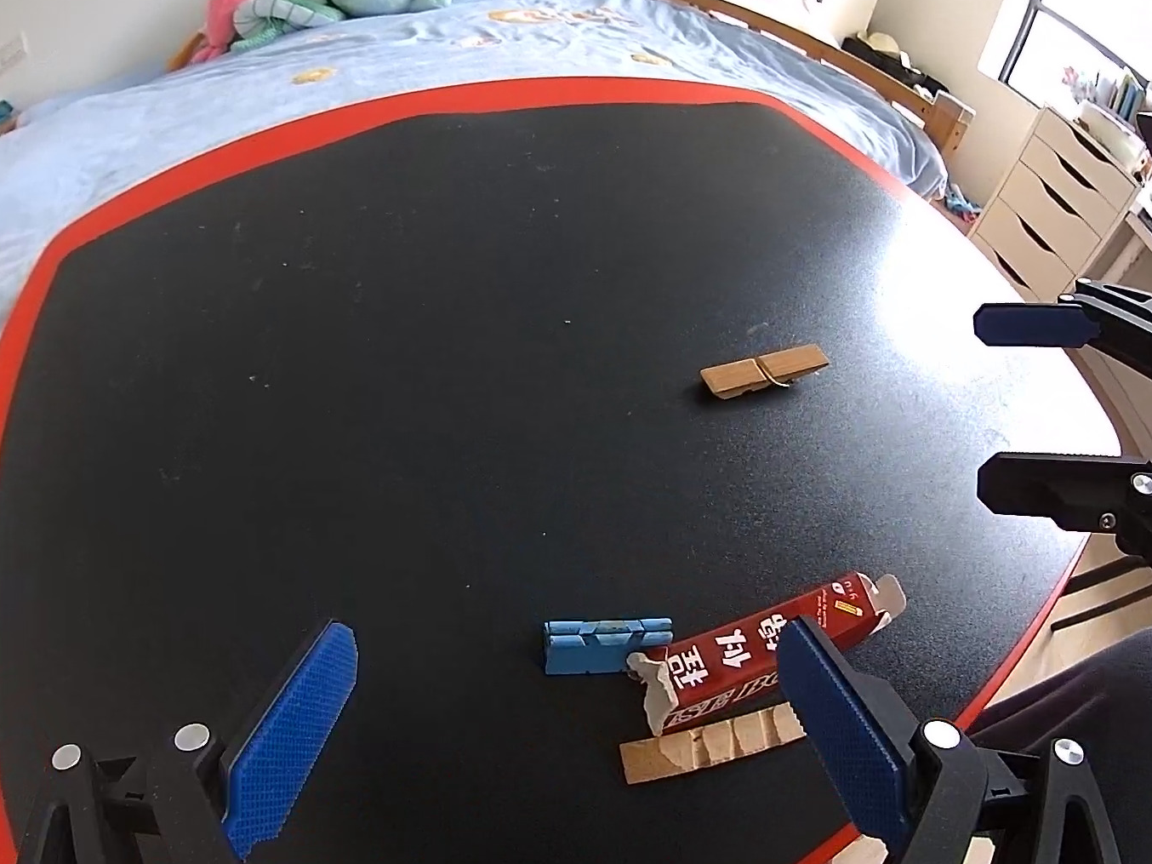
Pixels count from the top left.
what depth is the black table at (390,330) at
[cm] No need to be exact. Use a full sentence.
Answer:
The black table at (390,330) has a depth from the camera of 19 centimeters.
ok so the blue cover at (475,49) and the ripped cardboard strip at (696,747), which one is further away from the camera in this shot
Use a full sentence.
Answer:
Comparing the ripped cardboard strip at (696,747) and the blue cover at (475,49), the more distant object is the blue cover.
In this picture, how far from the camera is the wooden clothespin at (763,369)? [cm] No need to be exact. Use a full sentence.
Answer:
The range from the camera to the wooden clothespin at (763,369) is 19 centimeters.
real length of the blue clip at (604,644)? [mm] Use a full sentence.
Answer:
End to end, the blue clip at (604,644) spans about 31 millimeters.
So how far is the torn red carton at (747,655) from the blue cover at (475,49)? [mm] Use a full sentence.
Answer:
The real-world distance between the torn red carton at (747,655) and the blue cover at (475,49) is approximately 860 millimeters.
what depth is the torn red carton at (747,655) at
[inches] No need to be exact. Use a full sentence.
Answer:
Seen from the camera, the torn red carton at (747,655) lies at a depth of 5 inches.
